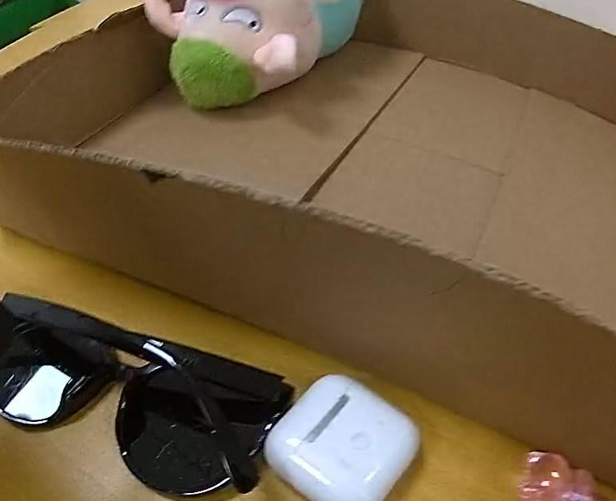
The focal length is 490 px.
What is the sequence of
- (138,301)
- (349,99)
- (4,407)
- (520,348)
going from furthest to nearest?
(349,99)
(138,301)
(4,407)
(520,348)

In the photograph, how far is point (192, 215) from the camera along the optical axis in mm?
154

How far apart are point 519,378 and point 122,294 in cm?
17.2

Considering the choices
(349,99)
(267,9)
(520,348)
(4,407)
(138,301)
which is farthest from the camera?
(349,99)

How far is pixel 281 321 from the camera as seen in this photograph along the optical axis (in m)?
0.184

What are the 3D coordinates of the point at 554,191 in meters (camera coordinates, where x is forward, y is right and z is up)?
(0.276, 0.151, 0.044)

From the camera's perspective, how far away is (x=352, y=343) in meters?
0.172

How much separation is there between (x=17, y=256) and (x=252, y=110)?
17.9 cm

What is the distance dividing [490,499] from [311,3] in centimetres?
30.8

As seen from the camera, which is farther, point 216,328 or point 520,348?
point 216,328

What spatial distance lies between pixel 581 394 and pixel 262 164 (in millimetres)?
207

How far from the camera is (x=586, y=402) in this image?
12.7 cm

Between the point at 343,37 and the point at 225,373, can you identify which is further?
the point at 343,37

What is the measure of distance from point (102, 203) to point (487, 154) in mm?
233

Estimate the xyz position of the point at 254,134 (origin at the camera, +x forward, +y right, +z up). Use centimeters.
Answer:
(30.5, -3.1, 7.4)

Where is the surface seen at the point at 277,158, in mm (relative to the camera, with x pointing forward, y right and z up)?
(285, -16, 54)

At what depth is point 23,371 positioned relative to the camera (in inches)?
6.96

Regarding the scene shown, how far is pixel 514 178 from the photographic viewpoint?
281 millimetres

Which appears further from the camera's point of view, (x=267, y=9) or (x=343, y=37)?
(x=343, y=37)

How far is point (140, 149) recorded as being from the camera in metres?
0.300

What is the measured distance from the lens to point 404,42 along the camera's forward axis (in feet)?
1.384

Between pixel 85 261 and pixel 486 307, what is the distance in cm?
19.6

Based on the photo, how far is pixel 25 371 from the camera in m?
0.177
